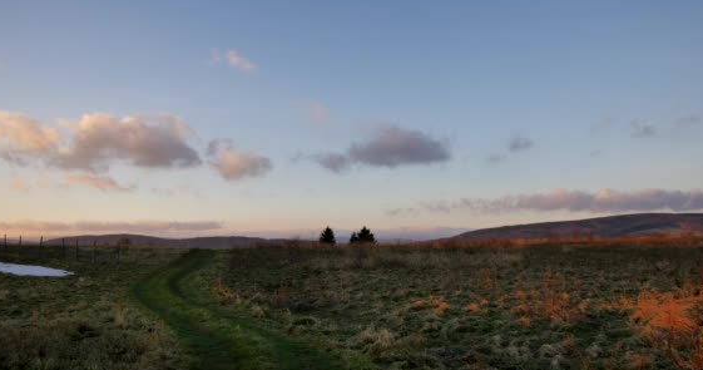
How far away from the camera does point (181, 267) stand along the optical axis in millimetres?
40728

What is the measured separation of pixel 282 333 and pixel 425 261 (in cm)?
2426

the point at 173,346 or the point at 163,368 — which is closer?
the point at 163,368

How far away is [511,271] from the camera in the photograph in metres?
31.6

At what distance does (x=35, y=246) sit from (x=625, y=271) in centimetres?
6307

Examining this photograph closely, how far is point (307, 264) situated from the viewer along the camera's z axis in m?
40.7

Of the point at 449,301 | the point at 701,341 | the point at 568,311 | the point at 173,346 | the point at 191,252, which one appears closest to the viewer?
the point at 701,341

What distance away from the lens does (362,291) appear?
25646mm

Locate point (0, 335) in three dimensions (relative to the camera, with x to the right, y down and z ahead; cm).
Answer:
(-1043, 448, 1356)

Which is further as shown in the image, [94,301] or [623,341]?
[94,301]

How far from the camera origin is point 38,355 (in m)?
11.9

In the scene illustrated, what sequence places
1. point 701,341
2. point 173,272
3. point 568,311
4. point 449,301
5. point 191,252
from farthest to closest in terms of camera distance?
point 191,252 → point 173,272 → point 449,301 → point 568,311 → point 701,341

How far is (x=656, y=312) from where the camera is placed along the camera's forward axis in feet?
44.3

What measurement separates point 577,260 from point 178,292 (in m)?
30.5

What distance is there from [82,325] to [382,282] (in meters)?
17.2

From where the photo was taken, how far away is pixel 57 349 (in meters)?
12.5

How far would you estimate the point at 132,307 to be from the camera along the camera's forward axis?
21275 mm

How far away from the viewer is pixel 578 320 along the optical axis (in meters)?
15.2

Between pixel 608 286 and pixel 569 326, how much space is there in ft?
35.5

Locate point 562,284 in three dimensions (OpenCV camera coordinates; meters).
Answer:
(11.14, 5.26, 24.29)

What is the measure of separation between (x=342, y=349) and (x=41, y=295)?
21.2 meters

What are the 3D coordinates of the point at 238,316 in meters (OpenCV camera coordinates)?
(-4.64, 5.42, 18.80)
